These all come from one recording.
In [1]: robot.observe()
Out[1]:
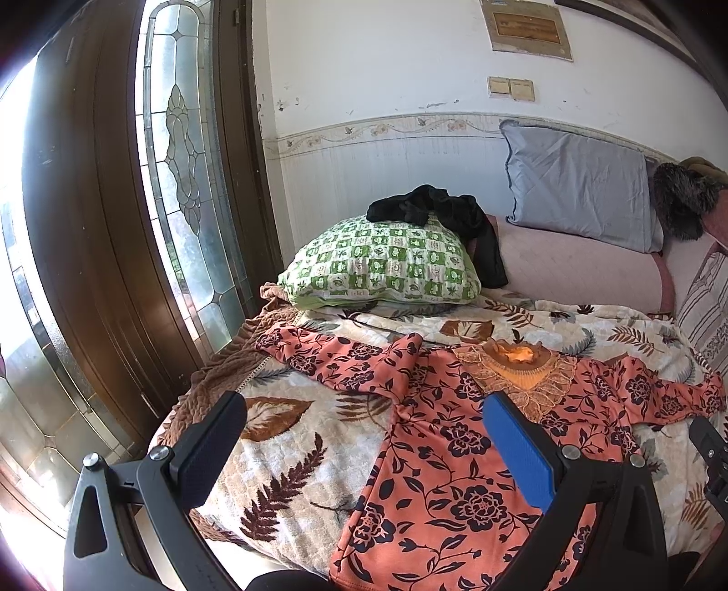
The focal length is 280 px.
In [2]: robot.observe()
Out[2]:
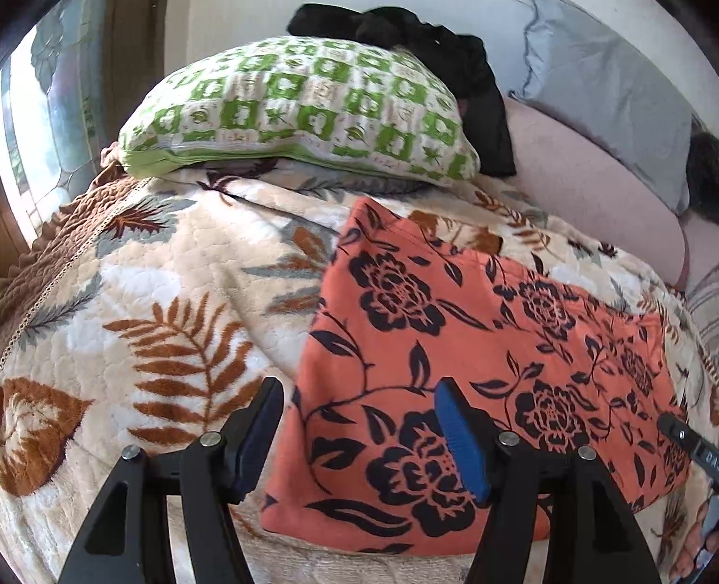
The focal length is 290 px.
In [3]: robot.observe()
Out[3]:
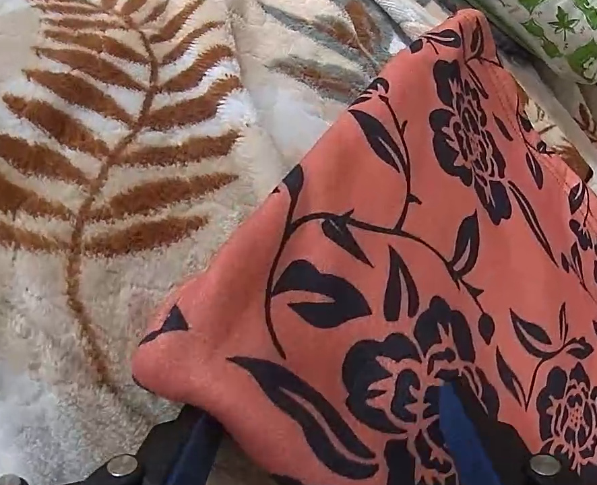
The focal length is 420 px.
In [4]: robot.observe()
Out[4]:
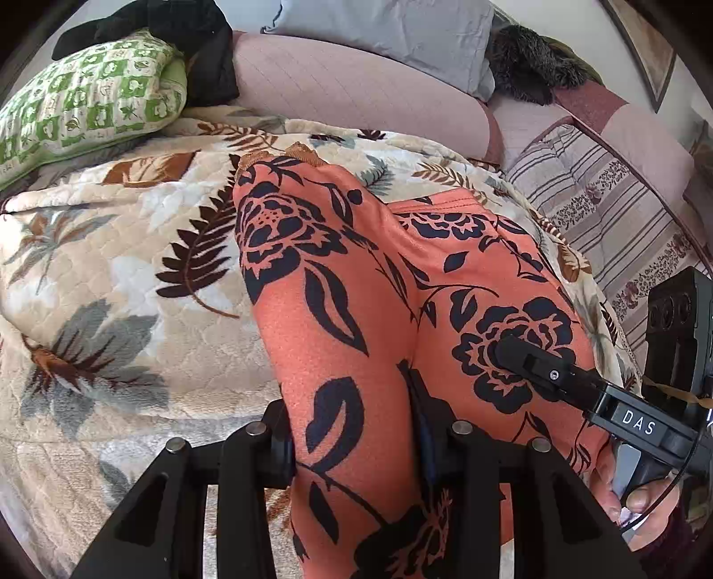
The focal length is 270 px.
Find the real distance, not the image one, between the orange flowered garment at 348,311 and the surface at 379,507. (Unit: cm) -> 6.5 centimetres
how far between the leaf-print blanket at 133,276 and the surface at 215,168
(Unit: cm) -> 17.6 centimetres
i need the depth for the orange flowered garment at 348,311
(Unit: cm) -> 9.4 centimetres
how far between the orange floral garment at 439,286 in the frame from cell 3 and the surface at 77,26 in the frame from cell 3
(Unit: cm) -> 19.0 centimetres
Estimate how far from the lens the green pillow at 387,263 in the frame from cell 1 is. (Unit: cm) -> 67.0 centimetres
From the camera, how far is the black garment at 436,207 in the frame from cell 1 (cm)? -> 75.9 centimetres
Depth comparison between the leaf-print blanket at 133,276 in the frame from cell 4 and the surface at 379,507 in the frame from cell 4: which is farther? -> the leaf-print blanket at 133,276 in the frame from cell 4
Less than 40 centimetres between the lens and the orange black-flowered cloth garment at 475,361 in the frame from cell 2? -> yes
